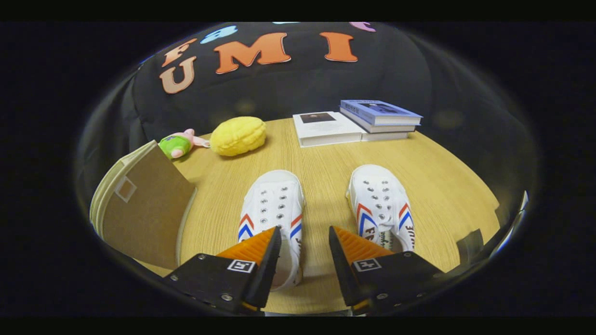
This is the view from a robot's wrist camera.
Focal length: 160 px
Give me the range from the camera to the spot at (300,162). Answer: roughly 339 mm
Give me the range from the camera to the spot at (304,163). Answer: roughly 338 mm
Give me the range from the camera to the spot at (317,148). Answer: roughly 390 mm
Give me the range from the camera to the spot at (393,86). Answer: roughly 637 mm
Give me the range from the camera to the spot at (418,161). Answer: roughly 307 mm
Give me the range from the camera to the spot at (353,169). Answer: roughly 303 mm
